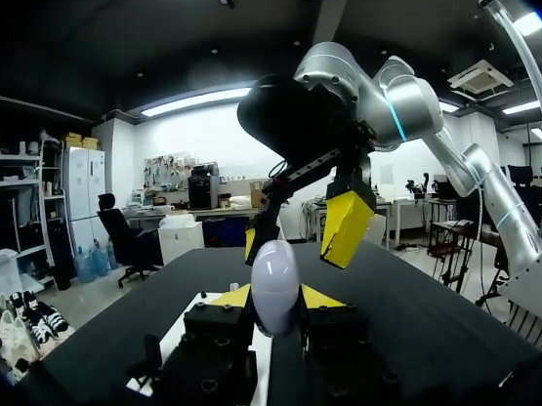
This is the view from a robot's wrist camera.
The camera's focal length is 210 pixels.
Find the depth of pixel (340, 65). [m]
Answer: 0.220 meters.
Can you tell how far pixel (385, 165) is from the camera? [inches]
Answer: Somewhere near 105.5 inches.
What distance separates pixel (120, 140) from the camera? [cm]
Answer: Approximately 291.8 centimeters.
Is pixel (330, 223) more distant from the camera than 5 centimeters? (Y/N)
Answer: Y
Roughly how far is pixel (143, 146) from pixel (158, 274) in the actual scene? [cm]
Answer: Just about 377.2 centimeters.
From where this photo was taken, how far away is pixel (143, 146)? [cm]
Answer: About 331.2 centimeters from the camera.
